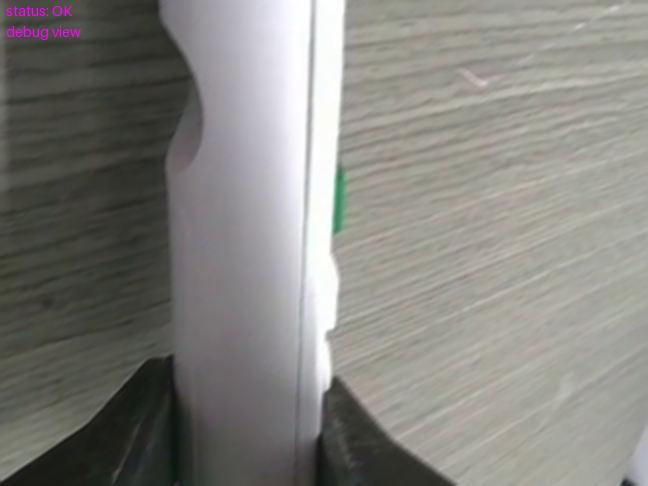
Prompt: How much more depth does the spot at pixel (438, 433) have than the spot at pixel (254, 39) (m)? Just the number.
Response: 0.166

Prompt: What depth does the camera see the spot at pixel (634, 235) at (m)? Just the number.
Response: 0.312

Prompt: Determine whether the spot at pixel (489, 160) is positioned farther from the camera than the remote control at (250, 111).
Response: Yes.

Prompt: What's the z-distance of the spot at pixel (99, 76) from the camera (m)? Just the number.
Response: 0.123

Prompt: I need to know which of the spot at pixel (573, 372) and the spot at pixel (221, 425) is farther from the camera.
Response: spot at pixel (573, 372)

